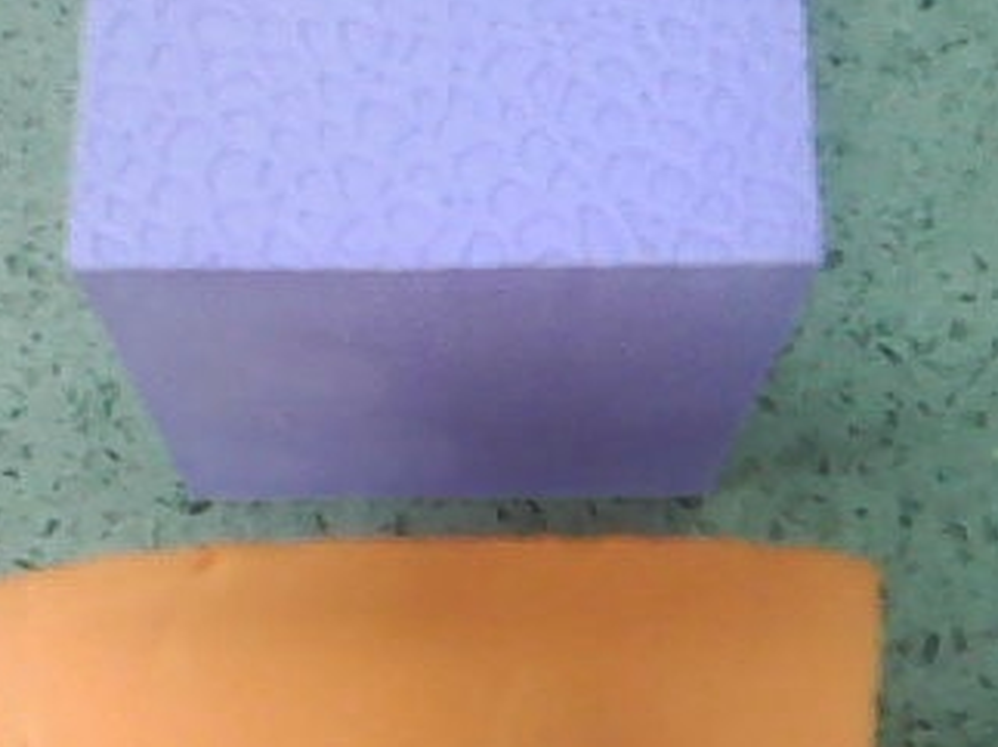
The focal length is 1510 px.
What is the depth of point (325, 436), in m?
0.157
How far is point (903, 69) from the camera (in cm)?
19.2
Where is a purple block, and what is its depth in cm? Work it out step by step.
Position in the image: (446, 211)
Endpoints: (75, 160), (811, 160)
Apparent size = 811 - 75 = 736 px
True size: about 5.9 cm
Depth = focal length * true size / apparent size = 1510 * 5.9 / 736 = 12.1 cm
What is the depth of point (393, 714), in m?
0.087
